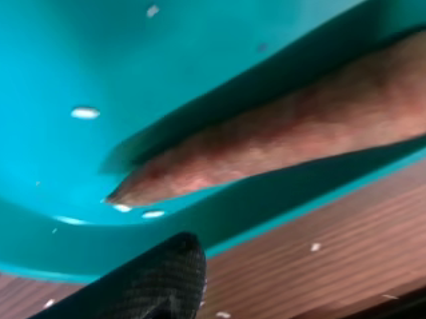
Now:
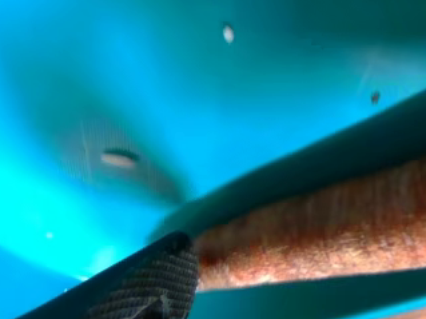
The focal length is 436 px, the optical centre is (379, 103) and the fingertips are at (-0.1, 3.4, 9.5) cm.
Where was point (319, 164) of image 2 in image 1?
[233, 100]
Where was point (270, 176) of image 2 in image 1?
[196, 112]
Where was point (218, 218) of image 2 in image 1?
[158, 143]
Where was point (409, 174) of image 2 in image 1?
[291, 97]
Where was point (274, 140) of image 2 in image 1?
[190, 81]
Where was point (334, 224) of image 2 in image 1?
[243, 134]
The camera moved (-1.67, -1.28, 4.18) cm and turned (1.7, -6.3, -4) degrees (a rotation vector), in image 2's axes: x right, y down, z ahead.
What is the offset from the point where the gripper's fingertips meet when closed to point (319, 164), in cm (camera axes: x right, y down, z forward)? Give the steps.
Same point in image 1: (233, 100)
Lens distortion: small
Without the rotation = (233, 100) rotated by (-1.7, 6.3, 4) degrees = (285, 105)
Disparity in y = 105 - 164 = -59 px
Pixels from centre = 105 - 103 = 2 px
Depth = (focal length · move down - pixels from centre · move ahead) / disparity = (436 · (-1.28) - 2 · 4.18) / (-59) = (-558.08 - 8.36) / (-59) = -566.44 / (-59) = 9.6 cm
Right of the camera = (x - centre x) · depth / focal length = (319 - 379) · 9.6 / 436 = -1.3 cm
Down from the camera = (y - centre y) · depth / focal length = (164 - 103) · 9.6 / 436 = 1.3 cm
Offset = (right, down, depth) - fingertips = (-1.3, 1.3, 9.6) - (-0.1, 3.4, 9.5) = (-1.2, -2.1, 0.1) cm
Between the fingers? maybe
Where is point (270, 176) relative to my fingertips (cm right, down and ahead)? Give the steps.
Same point in image 1: (196, 112)
Lens distortion: small
Without the rotation = (196, 112) rotated by (-1.7, 6.3, 4) degrees = (249, 114)
Disparity in y = 114 - 176 = -62 px
Pixels from centre = 114 - 103 = 11 px
Depth = (focal length · move down - pixels from centre · move ahead) / disparity = (436 · (-1.28) - 11 · 4.18) / (-62) = (-558.08 - 45.98) / (-62) = -604.06 / (-62) = 9.7 cm
Right of the camera = (x - centre x) · depth / focal length = (270 - 379) · 9.7 / 436 = -2.4 cm
Down from the camera = (y - centre y) · depth / focal length = (176 - 103) · 9.7 / 436 = 1.6 cm
Offset = (right, down, depth) - fingertips = (-2.4, 1.6, 9.7) - (-0.1, 3.4, 9.5) = (-2.3, -1.8, 0.2) cm
Between the fingers? maybe
